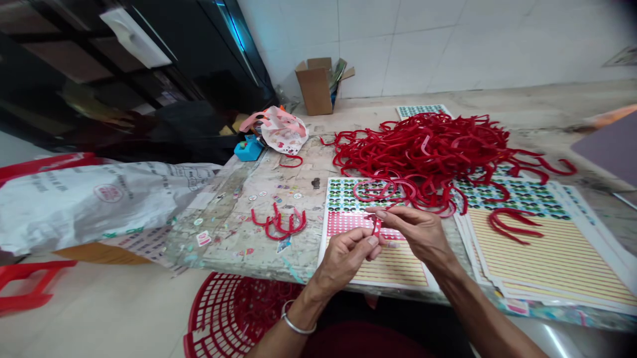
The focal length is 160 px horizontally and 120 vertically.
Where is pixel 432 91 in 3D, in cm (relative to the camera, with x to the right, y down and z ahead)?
(64.6, -67.4, 91.1)

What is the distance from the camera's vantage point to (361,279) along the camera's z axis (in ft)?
1.012

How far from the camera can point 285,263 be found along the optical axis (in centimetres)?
35.5

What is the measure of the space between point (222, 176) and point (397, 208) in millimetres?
620

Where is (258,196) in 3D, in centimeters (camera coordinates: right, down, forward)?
(-20.6, 8.2, 50.6)

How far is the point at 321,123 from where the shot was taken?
813 millimetres

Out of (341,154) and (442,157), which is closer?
(442,157)

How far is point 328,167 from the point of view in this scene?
571 millimetres

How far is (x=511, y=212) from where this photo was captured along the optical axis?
37.3cm

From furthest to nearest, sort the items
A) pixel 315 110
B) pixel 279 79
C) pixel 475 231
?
pixel 279 79, pixel 315 110, pixel 475 231

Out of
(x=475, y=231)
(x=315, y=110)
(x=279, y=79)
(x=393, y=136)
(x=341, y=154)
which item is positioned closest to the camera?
(x=475, y=231)

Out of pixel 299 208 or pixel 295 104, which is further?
pixel 295 104

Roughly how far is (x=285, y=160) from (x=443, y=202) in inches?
21.18

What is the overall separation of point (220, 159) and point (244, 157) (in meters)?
0.424

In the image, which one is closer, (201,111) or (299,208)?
(299,208)

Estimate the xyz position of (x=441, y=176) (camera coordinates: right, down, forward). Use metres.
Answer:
(0.324, -0.007, 0.423)

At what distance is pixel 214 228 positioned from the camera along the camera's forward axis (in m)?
0.446

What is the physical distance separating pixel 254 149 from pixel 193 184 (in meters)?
0.466

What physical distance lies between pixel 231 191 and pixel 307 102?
0.683 meters

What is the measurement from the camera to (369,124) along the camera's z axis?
29.51 inches

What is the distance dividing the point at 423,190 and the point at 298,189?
14.08 inches

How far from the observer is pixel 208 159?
950 mm

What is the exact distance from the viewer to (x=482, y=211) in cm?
38.6
